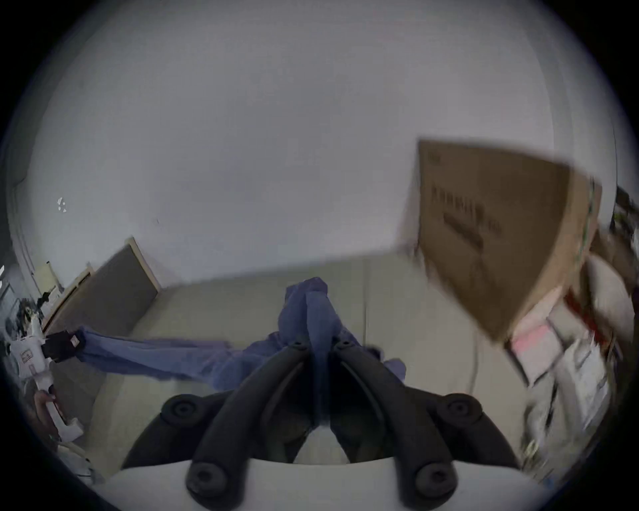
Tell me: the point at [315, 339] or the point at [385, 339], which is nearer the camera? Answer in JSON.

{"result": "point at [315, 339]"}

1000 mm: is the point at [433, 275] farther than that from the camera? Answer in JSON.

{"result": false}

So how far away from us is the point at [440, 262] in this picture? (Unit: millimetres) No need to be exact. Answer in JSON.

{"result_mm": 637}

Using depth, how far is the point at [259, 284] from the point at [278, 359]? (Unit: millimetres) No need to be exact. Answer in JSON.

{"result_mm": 735}

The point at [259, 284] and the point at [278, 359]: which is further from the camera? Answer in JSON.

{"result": "point at [259, 284]"}

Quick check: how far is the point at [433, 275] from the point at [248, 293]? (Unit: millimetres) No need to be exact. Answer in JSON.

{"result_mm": 727}

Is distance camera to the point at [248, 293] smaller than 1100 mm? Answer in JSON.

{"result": true}

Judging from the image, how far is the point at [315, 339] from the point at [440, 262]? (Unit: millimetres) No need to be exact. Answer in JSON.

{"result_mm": 715}

